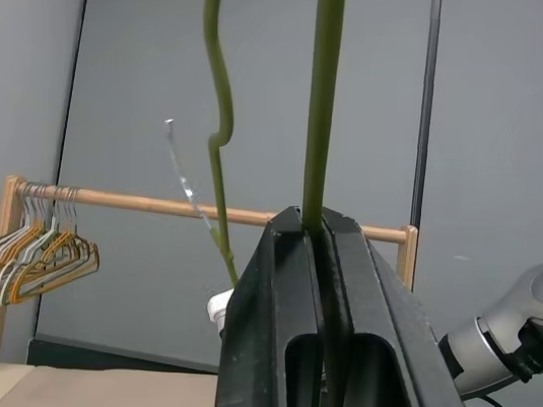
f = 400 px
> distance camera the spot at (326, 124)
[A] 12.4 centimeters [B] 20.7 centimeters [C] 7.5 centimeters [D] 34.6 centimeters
C
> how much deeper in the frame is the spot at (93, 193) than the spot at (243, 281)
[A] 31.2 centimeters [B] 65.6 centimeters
B
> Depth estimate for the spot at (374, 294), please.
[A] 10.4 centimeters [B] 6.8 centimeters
B
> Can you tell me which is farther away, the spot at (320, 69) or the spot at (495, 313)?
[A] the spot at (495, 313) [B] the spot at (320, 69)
A
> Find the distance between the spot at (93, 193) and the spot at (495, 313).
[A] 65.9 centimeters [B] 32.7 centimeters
A
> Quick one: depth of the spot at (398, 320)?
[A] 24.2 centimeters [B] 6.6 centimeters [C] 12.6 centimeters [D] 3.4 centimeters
B
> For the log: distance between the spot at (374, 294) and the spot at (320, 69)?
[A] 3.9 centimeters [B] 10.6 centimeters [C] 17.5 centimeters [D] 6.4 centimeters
A
